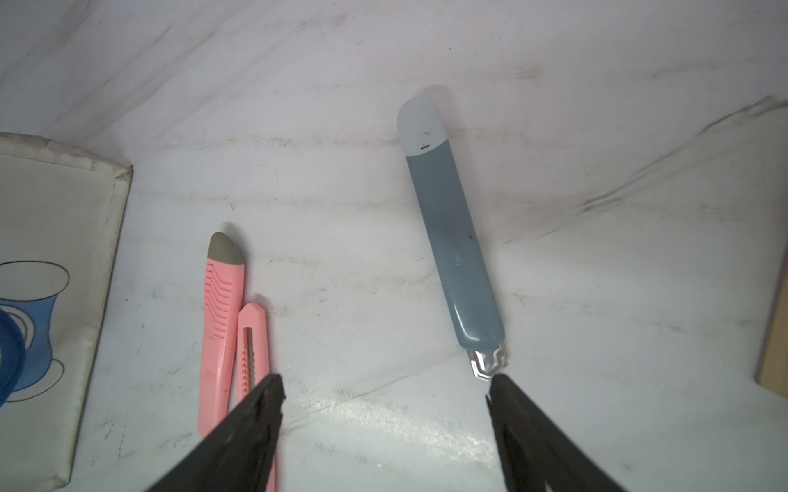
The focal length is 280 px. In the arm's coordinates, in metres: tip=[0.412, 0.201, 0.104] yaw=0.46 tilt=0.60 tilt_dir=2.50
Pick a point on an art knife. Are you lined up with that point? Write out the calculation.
Art knife: at (454, 238)
Spot straight below the gripper: (426, 328)
Gap right in the picture ≈ 0.019 m
Gap up in the picture ≈ 0.054 m
Picture right, in the arm's axes = (cos(yaw), sin(yaw)) = (cos(0.46), sin(0.46)) = (0.896, 0.444)
Picture up, in the arm's axes = (-sin(yaw), cos(yaw)) = (-0.444, 0.896)
Move = gap right * picture right + gap up * picture up = 0.019 * (0.896, 0.444) + 0.054 * (-0.444, 0.896) = (-0.007, 0.057) m
Target = tip + move = (0.412, 0.201) + (-0.007, 0.057) = (0.405, 0.258) m
Distance to move = sqrt((-0.007)^2 + 0.057^2) = 0.057 m
Lined up (within 0.02 m)? 0.057 >= 0.02, so no
